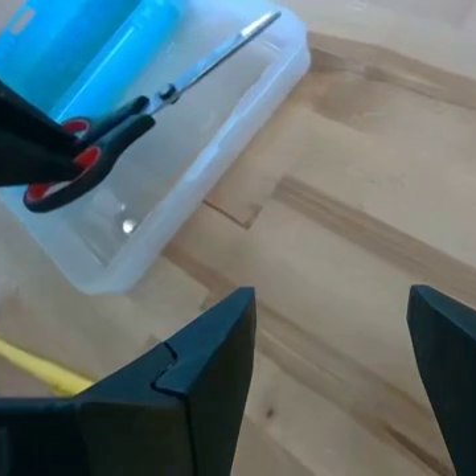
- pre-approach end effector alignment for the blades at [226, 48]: Left by 0.064m; up by 0.074m
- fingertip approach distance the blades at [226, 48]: 0.234m
